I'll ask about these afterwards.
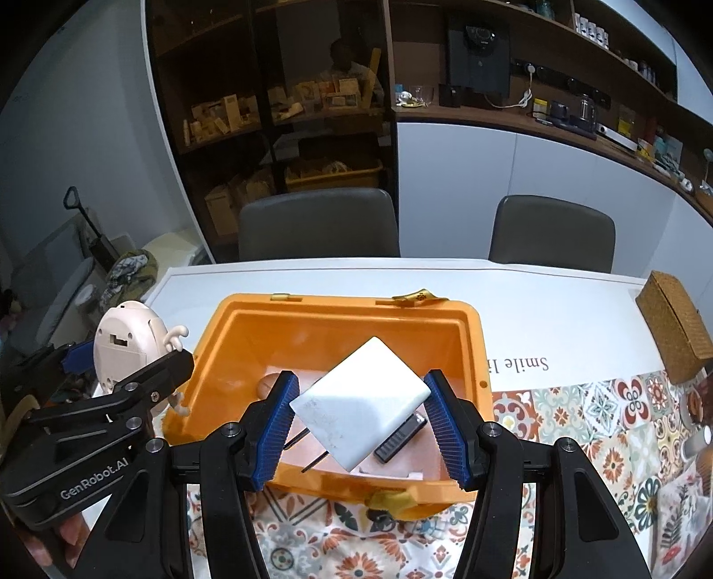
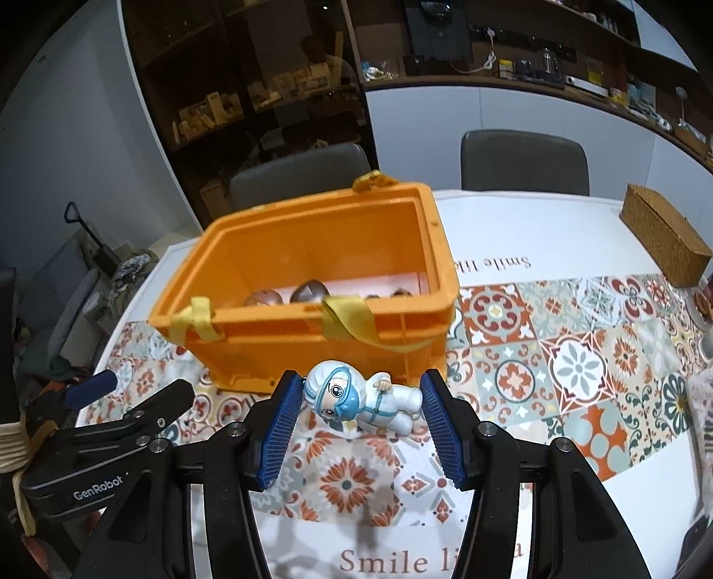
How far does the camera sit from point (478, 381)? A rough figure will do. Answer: 274 mm.
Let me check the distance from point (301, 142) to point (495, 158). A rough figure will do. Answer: 932 mm.
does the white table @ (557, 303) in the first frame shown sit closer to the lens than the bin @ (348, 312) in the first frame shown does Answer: No.
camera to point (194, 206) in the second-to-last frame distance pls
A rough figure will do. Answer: 960 mm.
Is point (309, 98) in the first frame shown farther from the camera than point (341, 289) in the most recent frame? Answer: Yes.
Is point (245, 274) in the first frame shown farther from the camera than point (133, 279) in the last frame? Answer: No.
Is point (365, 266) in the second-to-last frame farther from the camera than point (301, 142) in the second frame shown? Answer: No.
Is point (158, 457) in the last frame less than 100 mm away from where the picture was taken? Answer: Yes.
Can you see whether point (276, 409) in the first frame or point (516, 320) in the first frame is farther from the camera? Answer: Point (516, 320) in the first frame.
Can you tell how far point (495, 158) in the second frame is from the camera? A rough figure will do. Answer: 508 mm.
